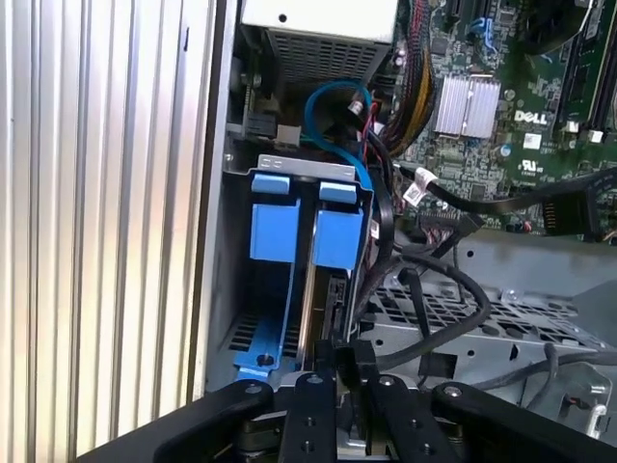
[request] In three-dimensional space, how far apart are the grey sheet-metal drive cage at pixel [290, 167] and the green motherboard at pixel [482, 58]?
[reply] 0.213 m.
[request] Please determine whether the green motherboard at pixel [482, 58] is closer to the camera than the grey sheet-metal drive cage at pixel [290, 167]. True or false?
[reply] False.
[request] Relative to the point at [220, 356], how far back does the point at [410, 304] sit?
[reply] 0.070 m.
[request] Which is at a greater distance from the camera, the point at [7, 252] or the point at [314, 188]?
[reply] The point at [7, 252].
